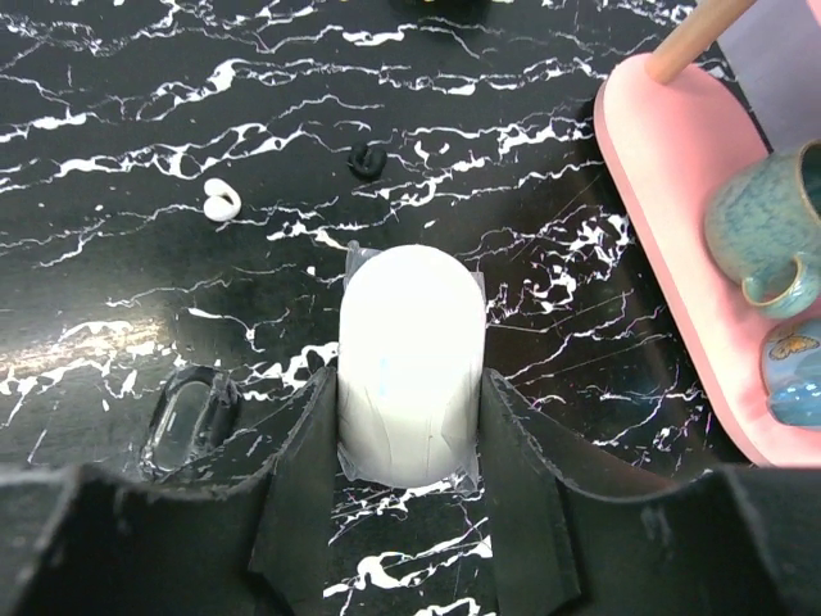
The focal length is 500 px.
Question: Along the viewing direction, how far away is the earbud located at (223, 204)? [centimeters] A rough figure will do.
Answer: 33 centimeters

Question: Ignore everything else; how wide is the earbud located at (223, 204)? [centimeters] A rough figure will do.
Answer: 2 centimeters

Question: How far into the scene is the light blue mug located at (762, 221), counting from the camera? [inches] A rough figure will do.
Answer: 14 inches

